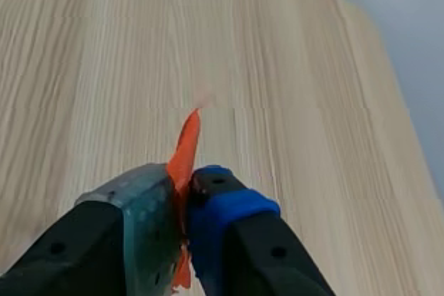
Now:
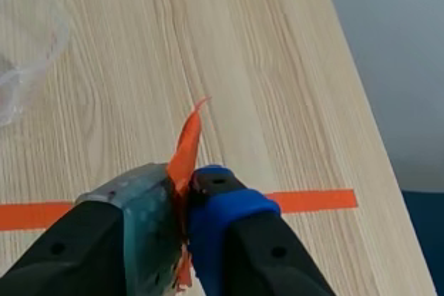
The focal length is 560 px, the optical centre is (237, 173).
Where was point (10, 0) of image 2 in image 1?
hidden
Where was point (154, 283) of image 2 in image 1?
on the gripper
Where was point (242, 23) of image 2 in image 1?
out of view
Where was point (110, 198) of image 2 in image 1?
on the gripper
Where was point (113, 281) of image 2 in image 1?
on the gripper
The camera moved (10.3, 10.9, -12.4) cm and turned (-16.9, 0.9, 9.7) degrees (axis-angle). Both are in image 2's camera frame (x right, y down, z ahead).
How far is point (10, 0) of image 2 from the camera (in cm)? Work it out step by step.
Same point in image 1: hidden, so can't triangulate
Depth by eye ~ 39.8 cm
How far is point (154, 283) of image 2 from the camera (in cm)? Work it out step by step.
Same point in image 1: it moves with the camera, so can't triangulate
Depth by eye ~ 11.9 cm
